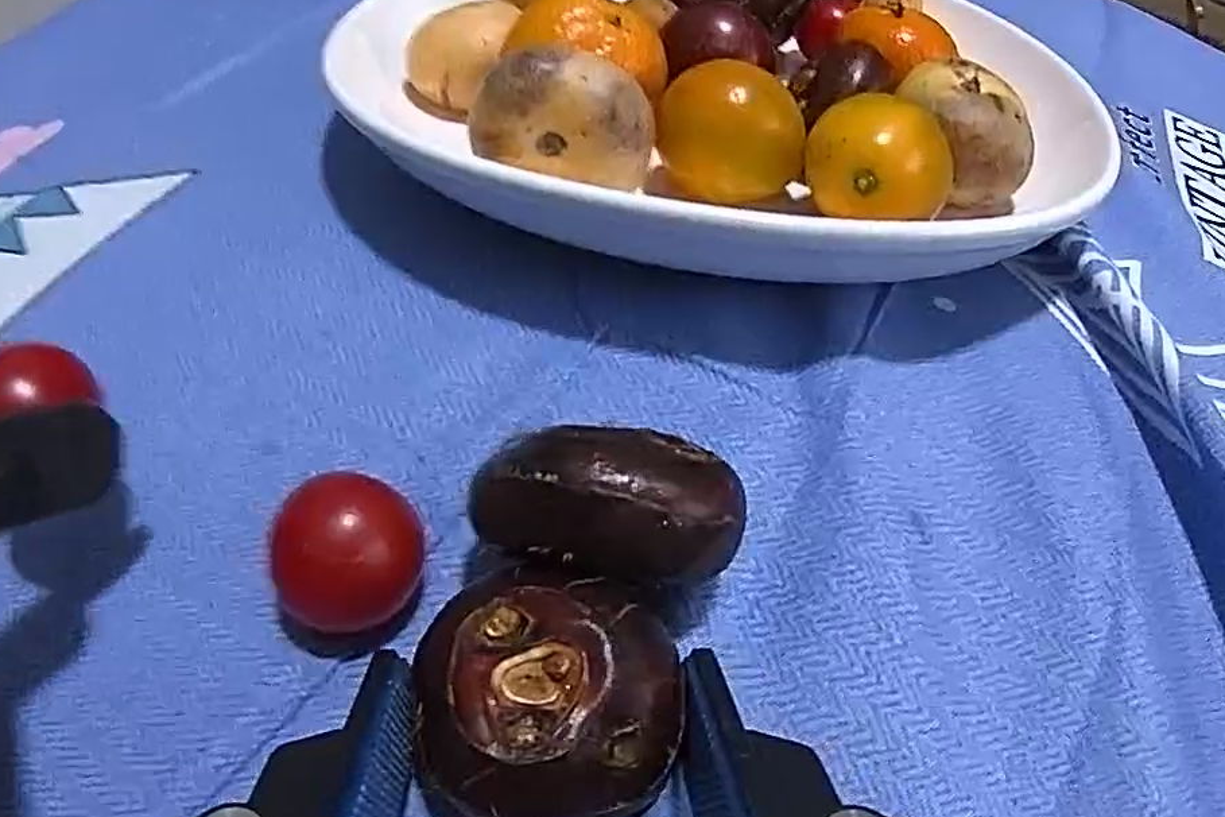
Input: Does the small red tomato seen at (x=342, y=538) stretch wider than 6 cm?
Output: No.
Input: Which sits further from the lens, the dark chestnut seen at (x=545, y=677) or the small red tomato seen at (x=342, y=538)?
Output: small red tomato
